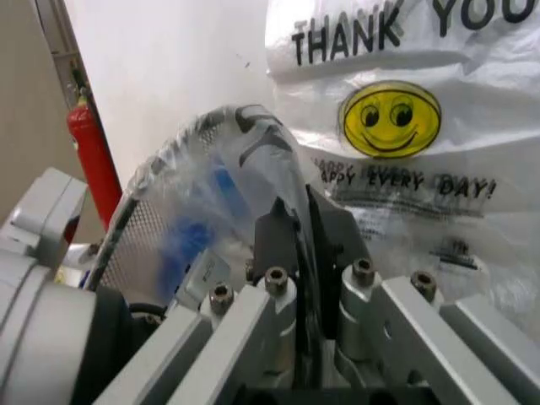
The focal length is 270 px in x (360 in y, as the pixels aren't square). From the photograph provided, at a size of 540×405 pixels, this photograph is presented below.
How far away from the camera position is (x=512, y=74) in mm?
257

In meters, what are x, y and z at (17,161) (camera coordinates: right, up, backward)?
(-1.623, 0.207, -1.755)

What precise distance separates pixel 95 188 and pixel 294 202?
37.79 inches

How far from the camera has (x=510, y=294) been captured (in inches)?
12.03

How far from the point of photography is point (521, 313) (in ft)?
0.996

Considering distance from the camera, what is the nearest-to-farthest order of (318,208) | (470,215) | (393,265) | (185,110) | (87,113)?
1. (318,208)
2. (470,215)
3. (393,265)
4. (185,110)
5. (87,113)

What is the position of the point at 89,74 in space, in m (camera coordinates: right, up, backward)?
(-0.491, 0.268, -0.748)

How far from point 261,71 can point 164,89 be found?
26.0 cm

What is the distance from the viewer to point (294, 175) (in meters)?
0.111

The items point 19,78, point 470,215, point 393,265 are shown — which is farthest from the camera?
point 19,78

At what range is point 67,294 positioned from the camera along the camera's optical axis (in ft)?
0.425

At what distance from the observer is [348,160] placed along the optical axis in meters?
0.361

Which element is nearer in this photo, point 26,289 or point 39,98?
point 26,289

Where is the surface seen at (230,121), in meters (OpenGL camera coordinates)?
(-0.020, 0.033, -0.147)

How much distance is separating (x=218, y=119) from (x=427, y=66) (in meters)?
0.246

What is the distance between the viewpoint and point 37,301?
0.120 meters

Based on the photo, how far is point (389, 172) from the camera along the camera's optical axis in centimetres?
33.7

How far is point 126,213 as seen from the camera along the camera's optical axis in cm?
21.6

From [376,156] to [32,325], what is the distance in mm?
332

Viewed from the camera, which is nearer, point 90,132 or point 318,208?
point 318,208

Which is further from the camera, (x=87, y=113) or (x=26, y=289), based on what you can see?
(x=87, y=113)

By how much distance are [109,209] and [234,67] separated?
636 millimetres
